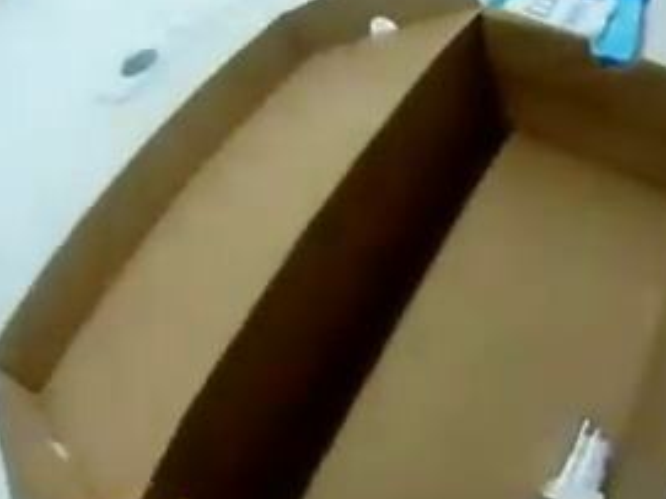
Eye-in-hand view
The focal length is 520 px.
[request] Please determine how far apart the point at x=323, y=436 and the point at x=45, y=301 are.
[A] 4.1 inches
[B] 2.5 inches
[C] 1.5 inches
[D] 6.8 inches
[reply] D
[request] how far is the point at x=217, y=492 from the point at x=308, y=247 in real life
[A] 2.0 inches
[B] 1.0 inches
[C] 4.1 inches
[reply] C
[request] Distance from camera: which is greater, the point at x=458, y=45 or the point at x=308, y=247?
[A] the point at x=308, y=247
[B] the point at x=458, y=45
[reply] B
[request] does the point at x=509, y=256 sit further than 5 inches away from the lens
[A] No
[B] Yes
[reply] B
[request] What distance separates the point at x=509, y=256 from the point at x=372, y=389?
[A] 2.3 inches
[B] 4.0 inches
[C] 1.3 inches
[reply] B
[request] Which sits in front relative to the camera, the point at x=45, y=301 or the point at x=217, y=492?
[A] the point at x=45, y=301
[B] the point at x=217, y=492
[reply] B
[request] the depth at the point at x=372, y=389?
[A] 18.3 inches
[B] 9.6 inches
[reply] B
